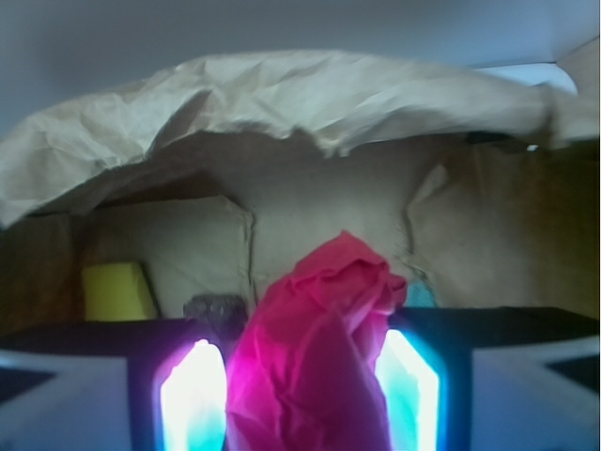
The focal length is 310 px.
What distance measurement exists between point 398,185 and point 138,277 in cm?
17.6

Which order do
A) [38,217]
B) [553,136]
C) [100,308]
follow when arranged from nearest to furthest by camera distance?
[553,136] → [38,217] → [100,308]

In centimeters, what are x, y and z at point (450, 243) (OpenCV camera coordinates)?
(10.9, 1.0, 20.3)

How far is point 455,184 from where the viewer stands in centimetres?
19.9

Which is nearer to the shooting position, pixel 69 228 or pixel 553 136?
pixel 553 136

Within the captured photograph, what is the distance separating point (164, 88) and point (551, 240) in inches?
8.54

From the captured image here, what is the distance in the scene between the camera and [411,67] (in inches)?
3.29

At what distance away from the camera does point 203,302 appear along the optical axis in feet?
0.615

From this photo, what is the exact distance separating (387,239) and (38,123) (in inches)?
7.44

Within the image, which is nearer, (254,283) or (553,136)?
(553,136)

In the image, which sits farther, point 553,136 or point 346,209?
point 346,209

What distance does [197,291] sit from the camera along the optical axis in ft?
0.656

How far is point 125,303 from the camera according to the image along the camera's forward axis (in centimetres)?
17.7

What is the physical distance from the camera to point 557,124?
0.241 feet

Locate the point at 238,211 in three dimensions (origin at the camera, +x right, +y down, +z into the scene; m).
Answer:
(-0.031, -0.011, 0.199)

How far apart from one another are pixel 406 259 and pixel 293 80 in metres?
0.154

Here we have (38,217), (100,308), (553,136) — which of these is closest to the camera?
(553,136)

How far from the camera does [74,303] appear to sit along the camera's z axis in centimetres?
17.2

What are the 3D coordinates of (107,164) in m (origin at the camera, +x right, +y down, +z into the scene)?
(-0.047, -0.017, 0.079)

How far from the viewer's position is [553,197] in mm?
165

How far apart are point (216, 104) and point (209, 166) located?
12.0cm

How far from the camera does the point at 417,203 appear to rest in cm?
19.3

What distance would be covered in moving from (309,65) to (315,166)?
0.388ft
